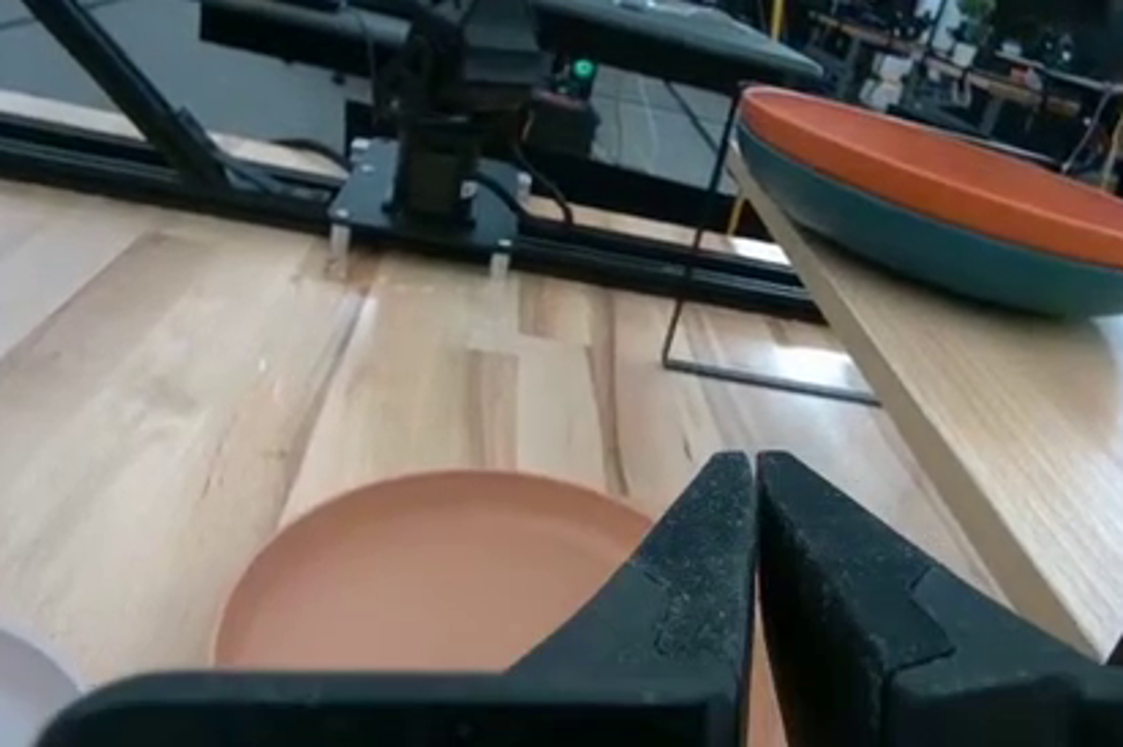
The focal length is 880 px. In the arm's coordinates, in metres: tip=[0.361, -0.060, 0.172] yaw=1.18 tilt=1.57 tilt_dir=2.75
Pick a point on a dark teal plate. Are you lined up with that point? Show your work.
Dark teal plate: pixel (1009, 268)
Spot straight below the gripper: below the image
Error right in the image: about 0.114 m
Error up in the image: about 0.212 m
Image right, in the arm's axes = (cos(yaw), sin(yaw)) = (cos(1.18), sin(1.18)) = (0.381, 0.925)
Image up, in the arm's axes = (-sin(yaw), cos(yaw)) = (-0.925, 0.381)
Move = error right * image right + error up * image up = 0.114 * (0.381, 0.925) + 0.212 * (-0.925, 0.381) = (-0.153, 0.186) m
New position = tip + move = (0.361, -0.060) + (-0.153, 0.186) = (0.208, 0.126) m
Length of the move = sqrt((-0.153)^2 + 0.186^2) = 0.241 m
Lined up (within 0.02 m)? 0.241 >= 0.02, so no
